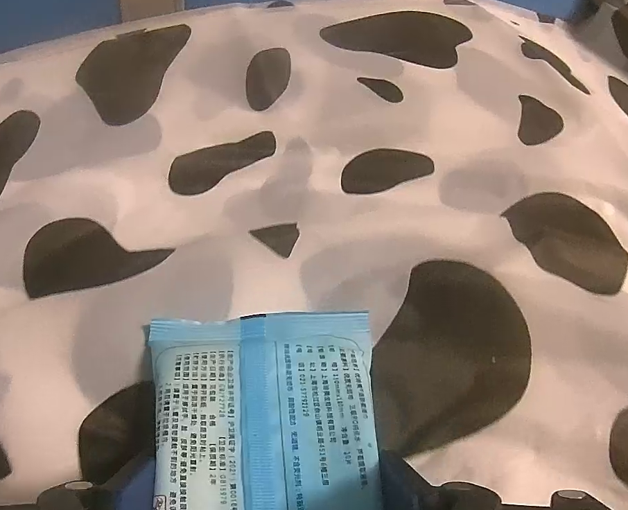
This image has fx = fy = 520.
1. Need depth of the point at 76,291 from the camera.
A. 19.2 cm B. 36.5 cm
A.
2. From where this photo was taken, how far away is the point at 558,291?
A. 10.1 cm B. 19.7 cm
B.
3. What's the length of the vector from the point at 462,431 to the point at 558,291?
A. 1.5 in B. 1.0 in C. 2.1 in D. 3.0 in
D.
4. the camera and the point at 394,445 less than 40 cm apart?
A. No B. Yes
B.
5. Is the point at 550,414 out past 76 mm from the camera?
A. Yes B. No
A.
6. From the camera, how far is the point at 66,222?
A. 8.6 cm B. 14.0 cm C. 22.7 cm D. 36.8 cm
C.
